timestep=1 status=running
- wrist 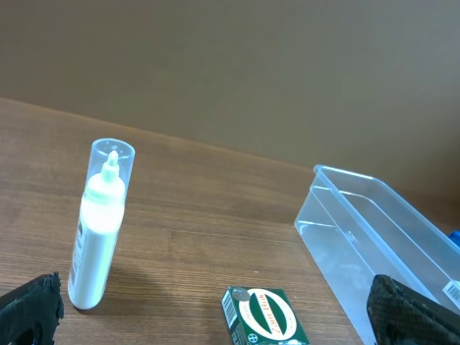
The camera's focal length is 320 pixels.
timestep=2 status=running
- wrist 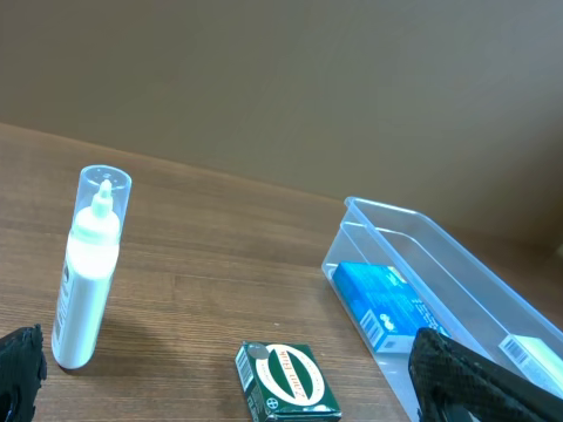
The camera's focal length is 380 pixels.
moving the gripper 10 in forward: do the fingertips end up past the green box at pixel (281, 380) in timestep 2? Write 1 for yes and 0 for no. 1
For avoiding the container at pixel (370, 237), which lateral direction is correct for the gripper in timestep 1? Left.
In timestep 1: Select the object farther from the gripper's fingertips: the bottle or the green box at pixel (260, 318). The green box.
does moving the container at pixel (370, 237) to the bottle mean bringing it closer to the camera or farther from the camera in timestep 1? Closer.
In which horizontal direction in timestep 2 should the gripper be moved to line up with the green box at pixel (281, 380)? Right.
